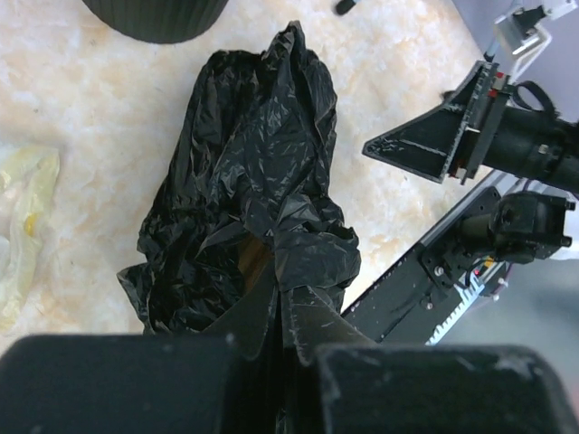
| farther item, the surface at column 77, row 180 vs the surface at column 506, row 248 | the surface at column 506, row 248 |
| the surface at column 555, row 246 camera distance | 46.4 cm |
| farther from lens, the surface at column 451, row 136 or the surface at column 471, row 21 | the surface at column 471, row 21 |
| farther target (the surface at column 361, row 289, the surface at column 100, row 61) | the surface at column 361, row 289 |
